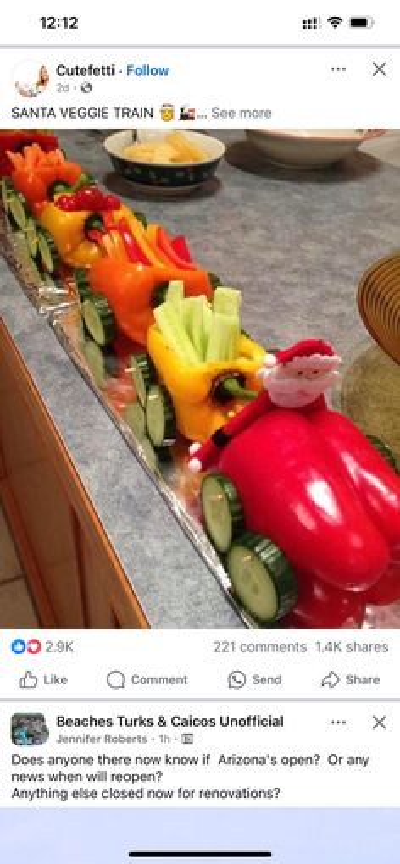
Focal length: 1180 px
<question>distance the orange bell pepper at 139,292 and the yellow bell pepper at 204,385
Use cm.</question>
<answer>12.9</answer>
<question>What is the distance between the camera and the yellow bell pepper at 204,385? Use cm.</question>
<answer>76.3</answer>
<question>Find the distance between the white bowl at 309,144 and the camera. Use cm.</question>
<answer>135.0</answer>
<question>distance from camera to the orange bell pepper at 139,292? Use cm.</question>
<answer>86.0</answer>
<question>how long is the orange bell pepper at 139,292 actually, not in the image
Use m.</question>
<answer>0.087</answer>
